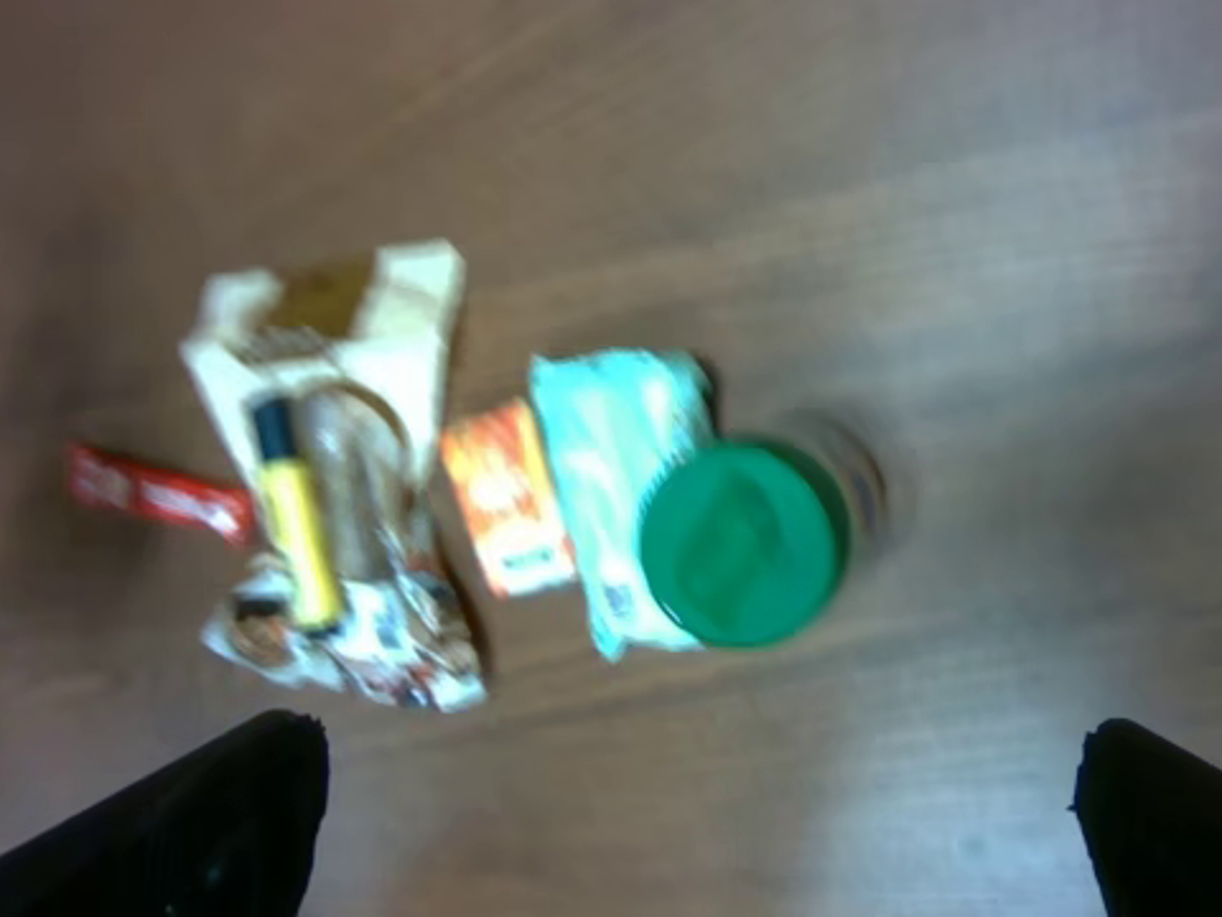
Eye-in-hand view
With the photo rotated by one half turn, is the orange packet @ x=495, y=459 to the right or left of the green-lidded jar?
right
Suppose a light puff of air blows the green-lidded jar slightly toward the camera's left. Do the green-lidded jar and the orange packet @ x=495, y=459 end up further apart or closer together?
closer together
